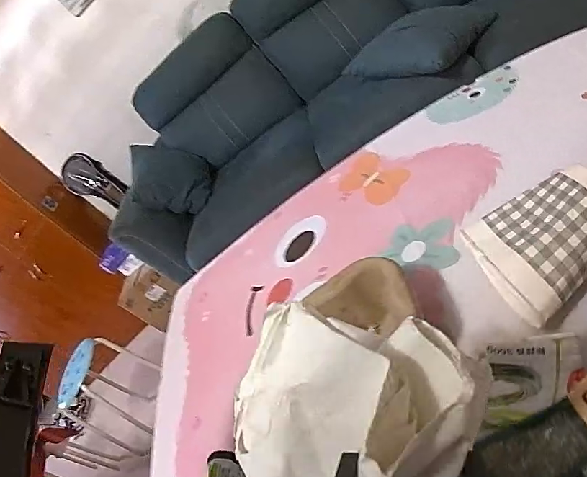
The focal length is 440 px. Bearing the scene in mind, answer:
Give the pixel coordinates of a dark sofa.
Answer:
(370, 34)

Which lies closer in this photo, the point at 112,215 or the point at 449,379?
the point at 449,379

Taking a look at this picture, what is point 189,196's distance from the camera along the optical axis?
169.7cm

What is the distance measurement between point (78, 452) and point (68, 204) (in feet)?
4.173

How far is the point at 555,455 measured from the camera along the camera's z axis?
0.130 metres

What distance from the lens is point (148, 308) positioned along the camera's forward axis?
214.3 cm

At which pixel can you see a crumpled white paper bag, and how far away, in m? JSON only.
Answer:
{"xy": [334, 394], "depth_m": 0.108}

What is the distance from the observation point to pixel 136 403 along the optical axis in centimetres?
202.9

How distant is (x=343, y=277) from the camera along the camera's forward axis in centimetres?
30.4

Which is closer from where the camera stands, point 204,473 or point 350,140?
point 204,473

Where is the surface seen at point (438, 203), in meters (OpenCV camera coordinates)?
(0.120, -0.032, 0.360)

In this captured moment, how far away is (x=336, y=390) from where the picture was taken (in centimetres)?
10.8

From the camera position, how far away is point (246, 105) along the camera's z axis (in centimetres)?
182.0

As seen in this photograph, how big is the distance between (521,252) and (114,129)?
2.280 metres

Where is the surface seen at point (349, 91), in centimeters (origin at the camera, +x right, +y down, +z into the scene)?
(16.8, -51.6, 148.0)

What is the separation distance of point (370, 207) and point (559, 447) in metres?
0.312

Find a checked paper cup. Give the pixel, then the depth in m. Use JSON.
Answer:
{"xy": [550, 235], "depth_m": 0.206}

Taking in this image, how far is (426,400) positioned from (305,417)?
0.034 m

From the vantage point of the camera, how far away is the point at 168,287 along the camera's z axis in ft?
6.814

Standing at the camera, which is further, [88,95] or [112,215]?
[112,215]
